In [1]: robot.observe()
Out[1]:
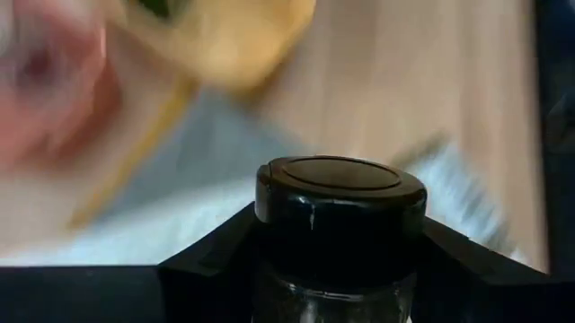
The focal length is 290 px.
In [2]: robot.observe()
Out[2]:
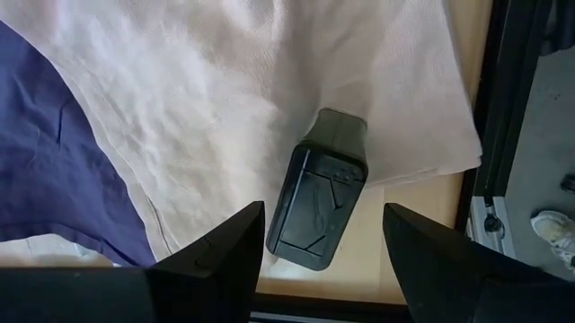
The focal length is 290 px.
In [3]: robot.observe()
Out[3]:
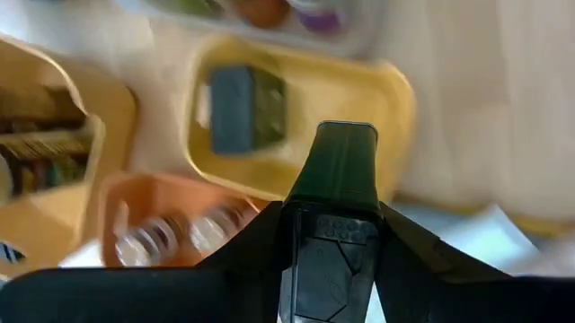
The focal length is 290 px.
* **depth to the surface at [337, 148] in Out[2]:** 11.9 cm
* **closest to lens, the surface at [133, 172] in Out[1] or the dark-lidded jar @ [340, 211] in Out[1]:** the dark-lidded jar @ [340, 211] in Out[1]
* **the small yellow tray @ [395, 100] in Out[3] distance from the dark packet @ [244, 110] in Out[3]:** 10.0 cm
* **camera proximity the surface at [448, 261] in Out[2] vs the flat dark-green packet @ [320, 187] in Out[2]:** the surface at [448, 261] in Out[2]
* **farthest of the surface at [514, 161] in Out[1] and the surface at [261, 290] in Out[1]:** the surface at [514, 161] in Out[1]
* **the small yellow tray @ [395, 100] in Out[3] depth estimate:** 19.4 cm
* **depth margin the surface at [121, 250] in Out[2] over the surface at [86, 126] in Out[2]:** 4.9 cm
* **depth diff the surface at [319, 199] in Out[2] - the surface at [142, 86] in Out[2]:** -5.7 cm
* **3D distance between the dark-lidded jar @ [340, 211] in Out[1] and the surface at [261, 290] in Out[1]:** 3.4 cm
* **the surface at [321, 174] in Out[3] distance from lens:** 10.1 cm
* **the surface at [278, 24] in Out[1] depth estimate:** 23.5 cm
